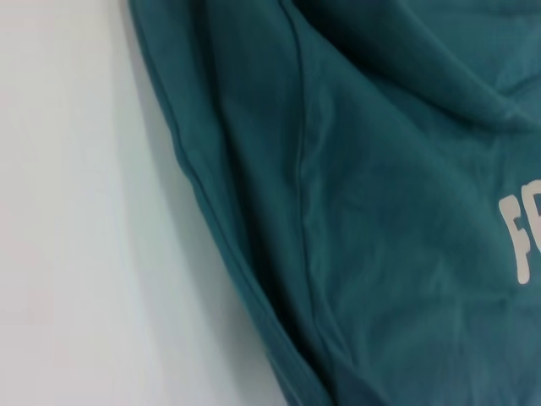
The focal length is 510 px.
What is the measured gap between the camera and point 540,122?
1.104 feet

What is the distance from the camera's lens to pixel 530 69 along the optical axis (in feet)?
1.14

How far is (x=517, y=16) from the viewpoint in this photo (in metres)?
0.35
